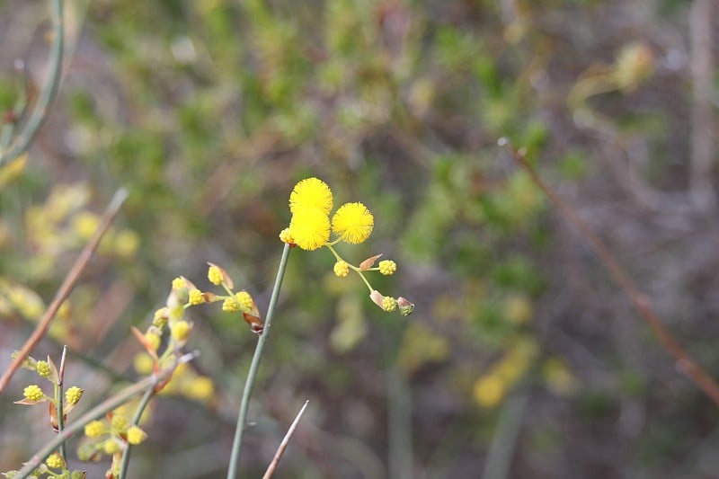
Input: Give me the depth of the green stem located at <254, 368>. A rough figure will do.
Output: ~20 cm
